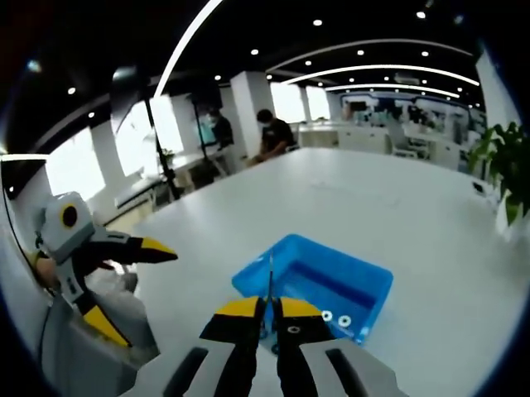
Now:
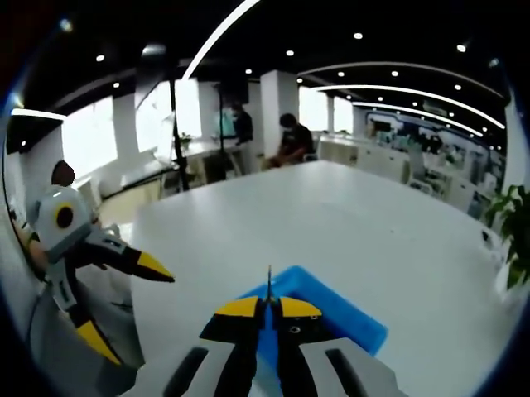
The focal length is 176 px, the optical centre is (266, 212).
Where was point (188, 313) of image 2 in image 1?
[198, 303]
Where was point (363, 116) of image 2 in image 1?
[337, 100]
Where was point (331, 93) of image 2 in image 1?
[302, 83]
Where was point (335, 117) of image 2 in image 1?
[310, 106]
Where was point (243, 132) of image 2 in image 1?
[223, 137]
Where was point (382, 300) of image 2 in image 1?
[383, 255]
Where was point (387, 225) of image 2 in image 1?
[375, 191]
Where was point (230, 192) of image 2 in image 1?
[220, 191]
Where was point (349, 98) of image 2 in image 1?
[320, 85]
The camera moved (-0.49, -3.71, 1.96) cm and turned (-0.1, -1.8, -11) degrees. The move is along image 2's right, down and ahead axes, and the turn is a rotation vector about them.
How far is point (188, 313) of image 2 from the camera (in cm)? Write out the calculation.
Same point in image 1: (198, 303)
Lens distortion: too large to triangulate
Depth ≈ 22.3 cm
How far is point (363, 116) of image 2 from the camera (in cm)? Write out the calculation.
Same point in image 1: (337, 100)
Lens distortion: too large to triangulate
Depth ≈ 490.6 cm
